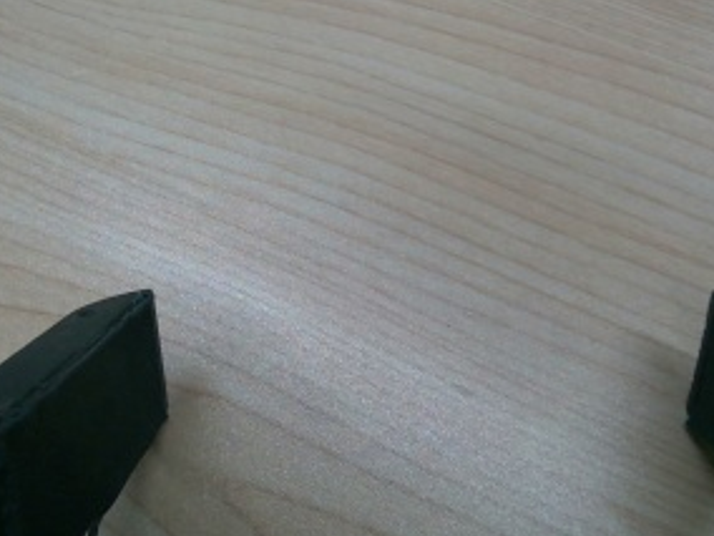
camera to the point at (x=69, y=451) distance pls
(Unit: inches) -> Approx. 2.5 inches.
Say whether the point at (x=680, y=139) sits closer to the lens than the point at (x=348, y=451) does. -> No.
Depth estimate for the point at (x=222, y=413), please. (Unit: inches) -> Approx. 3.9 inches.
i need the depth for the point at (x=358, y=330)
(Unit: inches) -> Approx. 4.1 inches.
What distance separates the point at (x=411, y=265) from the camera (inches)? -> Approx. 4.4 inches.
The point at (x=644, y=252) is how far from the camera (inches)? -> Approx. 4.3 inches.
